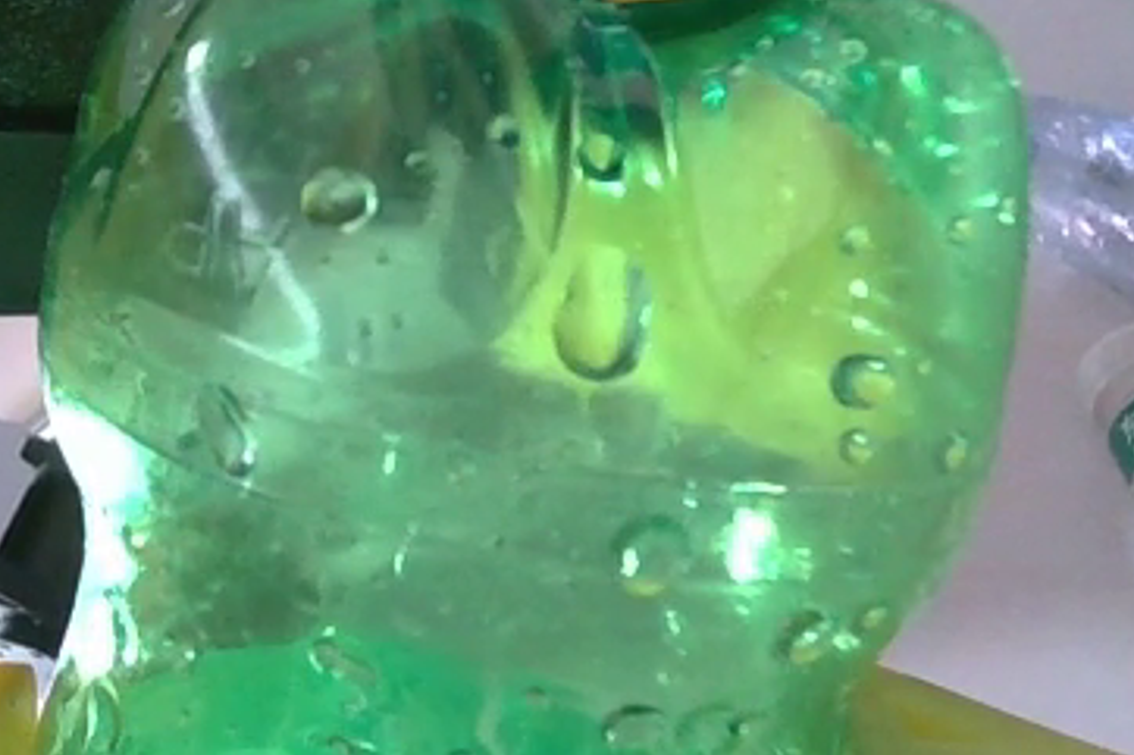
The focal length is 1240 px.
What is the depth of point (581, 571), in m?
0.06
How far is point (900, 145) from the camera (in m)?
0.06
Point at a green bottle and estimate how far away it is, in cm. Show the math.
Pixel: (530, 565)
Endpoints: (69, 458), (966, 514)
Size in the image = √((966 − 69)² + (514 − 458)²) = 899 px
True size ≈ 4.6 cm
Distance = focal length × true size ÷ size in the image = 1240 × 4.6 ÷ 899 = 6.3 cm
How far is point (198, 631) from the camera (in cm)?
6.3
